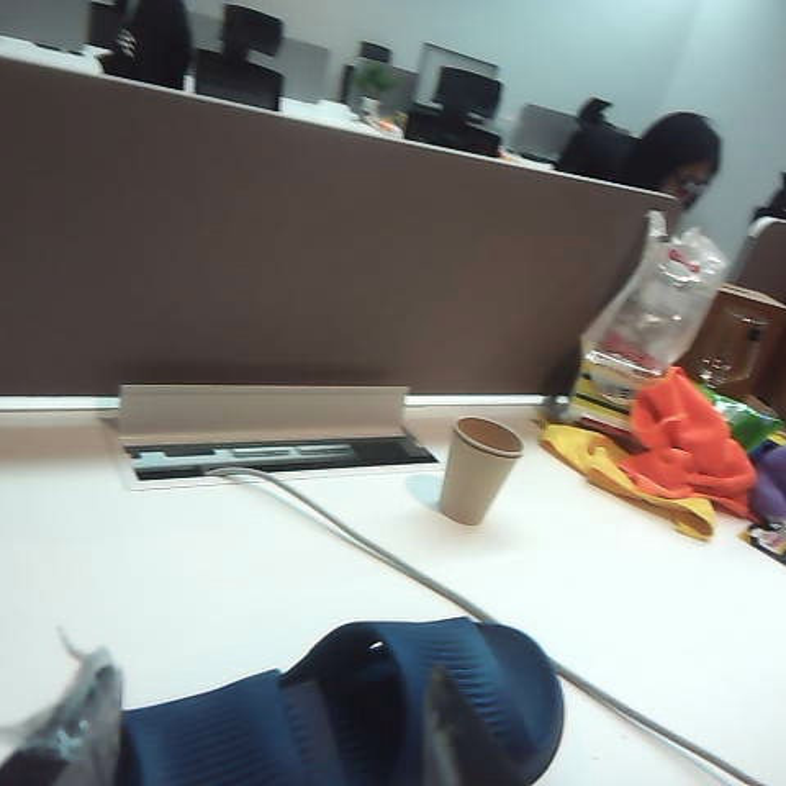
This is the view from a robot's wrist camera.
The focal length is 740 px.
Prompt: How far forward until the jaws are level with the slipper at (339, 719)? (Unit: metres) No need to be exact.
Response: About 0.25 m.

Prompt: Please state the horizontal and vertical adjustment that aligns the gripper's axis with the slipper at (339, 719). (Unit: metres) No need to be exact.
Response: 0.01 m right, then 0.32 m down.

